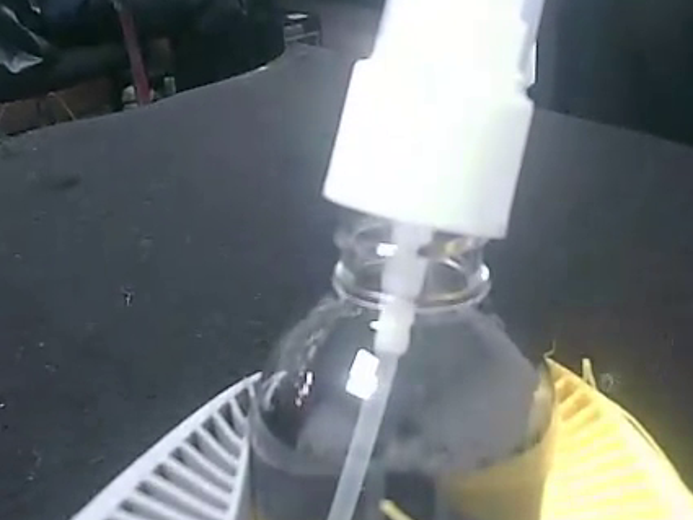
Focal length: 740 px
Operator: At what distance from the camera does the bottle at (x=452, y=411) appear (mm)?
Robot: 93 millimetres
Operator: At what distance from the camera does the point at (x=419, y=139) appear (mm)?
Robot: 86 millimetres
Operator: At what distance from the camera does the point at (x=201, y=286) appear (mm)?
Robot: 286 millimetres
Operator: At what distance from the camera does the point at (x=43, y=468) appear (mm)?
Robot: 213 millimetres
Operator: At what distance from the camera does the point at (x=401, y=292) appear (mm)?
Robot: 94 millimetres
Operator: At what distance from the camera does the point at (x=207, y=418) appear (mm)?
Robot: 108 millimetres
